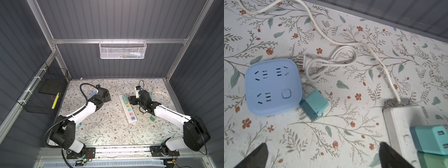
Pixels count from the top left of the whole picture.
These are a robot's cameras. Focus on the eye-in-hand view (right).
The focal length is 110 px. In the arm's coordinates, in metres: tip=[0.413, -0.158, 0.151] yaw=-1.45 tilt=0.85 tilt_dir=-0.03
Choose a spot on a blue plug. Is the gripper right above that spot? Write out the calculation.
Blue plug: pixel (432, 139)
Spot straight below the gripper: (311, 139)
Offset right in the picture ≈ 0.197 m
Offset up in the picture ≈ -0.001 m
Picture right, in the arm's axes = (cos(yaw), sin(yaw)) = (cos(-1.45), sin(-1.45)) = (0.121, -0.993)
Picture up, in the arm's axes = (-sin(yaw), cos(yaw)) = (0.993, 0.121)
Move = offset right * picture right + offset up * picture up = 0.197 * (0.121, -0.993) + (-0.001) * (0.993, 0.121) = (0.023, -0.196) m
Target = tip + move = (0.413, -0.158) + (0.023, -0.196) = (0.436, -0.354) m
Distance to move = sqrt(0.023^2 + (-0.196)^2) = 0.197 m
Lined up (within 0.02 m)? 0.197 >= 0.02, so no
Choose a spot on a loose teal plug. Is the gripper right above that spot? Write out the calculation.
Loose teal plug: pixel (313, 104)
Spot straight below the gripper: (311, 139)
Offset right in the picture ≈ 0.001 m
Offset up in the picture ≈ 0.058 m
Picture right, in the arm's axes = (cos(yaw), sin(yaw)) = (cos(-1.45), sin(-1.45)) = (0.121, -0.993)
Picture up, in the arm's axes = (-sin(yaw), cos(yaw)) = (0.993, 0.121)
Move = offset right * picture right + offset up * picture up = 0.001 * (0.121, -0.993) + 0.058 * (0.993, 0.121) = (0.058, 0.006) m
Target = tip + move = (0.413, -0.158) + (0.058, 0.006) = (0.471, -0.152) m
Distance to move = sqrt(0.058^2 + 0.006^2) = 0.058 m
Lined up (within 0.02 m)? 0.058 >= 0.02, so no
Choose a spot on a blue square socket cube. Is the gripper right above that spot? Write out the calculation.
Blue square socket cube: pixel (272, 87)
Spot straight below the gripper: (311, 139)
Offset right in the picture ≈ -0.076 m
Offset up in the picture ≈ 0.086 m
Picture right, in the arm's axes = (cos(yaw), sin(yaw)) = (cos(-1.45), sin(-1.45)) = (0.121, -0.993)
Picture up, in the arm's axes = (-sin(yaw), cos(yaw)) = (0.993, 0.121)
Move = offset right * picture right + offset up * picture up = -0.076 * (0.121, -0.993) + 0.086 * (0.993, 0.121) = (0.076, 0.086) m
Target = tip + move = (0.413, -0.158) + (0.076, 0.086) = (0.489, -0.072) m
Distance to move = sqrt(0.076^2 + 0.086^2) = 0.115 m
Lined up (within 0.02 m)? 0.115 >= 0.02, so no
